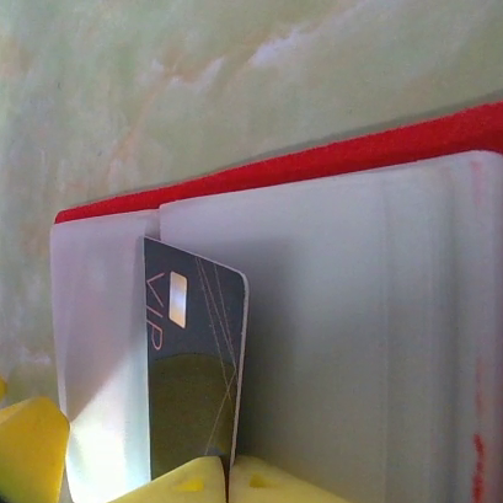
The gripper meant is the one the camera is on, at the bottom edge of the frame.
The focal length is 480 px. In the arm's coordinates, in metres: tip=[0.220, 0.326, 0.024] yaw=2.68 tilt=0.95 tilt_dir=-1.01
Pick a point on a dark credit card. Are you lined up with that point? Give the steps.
Dark credit card: at (196, 357)
Spot straight below the gripper: (275, 466)
Error right in the picture ≈ -0.012 m
Error up in the picture ≈ 0.023 m
Picture right, in the arm's axes = (cos(yaw), sin(yaw)) = (cos(2.68), sin(2.68)) = (-0.895, 0.445)
Picture up, in the arm's axes = (-sin(yaw), cos(yaw)) = (-0.445, -0.895)
Move = error right × picture right + error up × picture up = -0.012 × (-0.895, 0.445) + 0.023 × (-0.445, -0.895) = (0.001, -0.026) m
Target = tip + move = (0.220, 0.326) + (0.001, -0.026) = (0.221, 0.300) m
Length of the move = √(0.001² + (-0.026)²) = 0.026 m
Lined up (within 0.02 m)? 0.026 ≥ 0.02, so no
